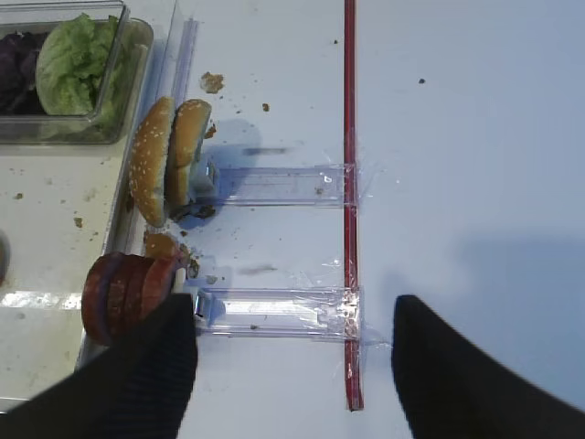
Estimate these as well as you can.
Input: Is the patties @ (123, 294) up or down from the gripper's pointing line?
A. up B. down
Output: B.
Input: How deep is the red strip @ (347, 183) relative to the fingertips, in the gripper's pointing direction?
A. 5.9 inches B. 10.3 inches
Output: B.
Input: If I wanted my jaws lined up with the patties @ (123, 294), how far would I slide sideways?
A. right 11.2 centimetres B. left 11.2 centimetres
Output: B.
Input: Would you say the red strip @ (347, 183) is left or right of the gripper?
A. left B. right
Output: B.
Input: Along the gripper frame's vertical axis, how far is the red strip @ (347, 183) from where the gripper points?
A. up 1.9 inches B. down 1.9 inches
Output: B.
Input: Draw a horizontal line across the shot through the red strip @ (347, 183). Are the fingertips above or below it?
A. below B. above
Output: A.
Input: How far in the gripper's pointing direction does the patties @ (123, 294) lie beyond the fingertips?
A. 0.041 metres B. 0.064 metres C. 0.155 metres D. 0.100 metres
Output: C.
